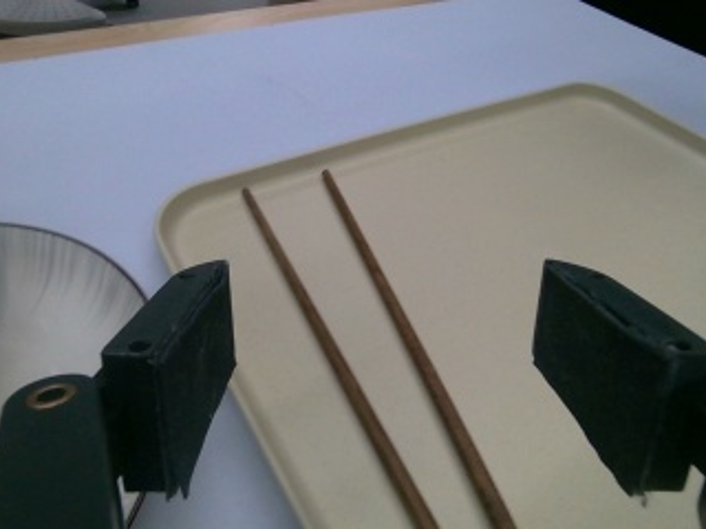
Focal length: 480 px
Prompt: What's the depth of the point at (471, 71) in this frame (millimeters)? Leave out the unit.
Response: 416

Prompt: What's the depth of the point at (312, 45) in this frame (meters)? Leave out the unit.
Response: 0.415

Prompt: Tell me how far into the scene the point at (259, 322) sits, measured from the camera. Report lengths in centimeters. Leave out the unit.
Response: 20.9

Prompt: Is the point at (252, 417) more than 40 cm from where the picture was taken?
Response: Nope.

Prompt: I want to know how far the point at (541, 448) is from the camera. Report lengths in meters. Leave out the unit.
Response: 0.188

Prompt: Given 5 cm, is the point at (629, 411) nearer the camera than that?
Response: Nope.

